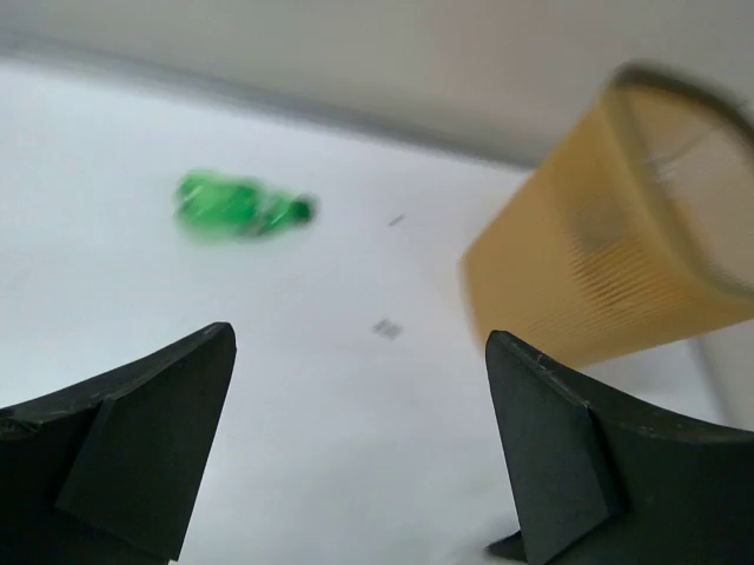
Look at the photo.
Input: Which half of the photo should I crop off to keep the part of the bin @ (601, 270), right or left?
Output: left
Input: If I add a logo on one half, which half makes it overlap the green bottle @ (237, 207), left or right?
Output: left
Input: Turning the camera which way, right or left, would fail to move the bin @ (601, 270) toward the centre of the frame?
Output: left
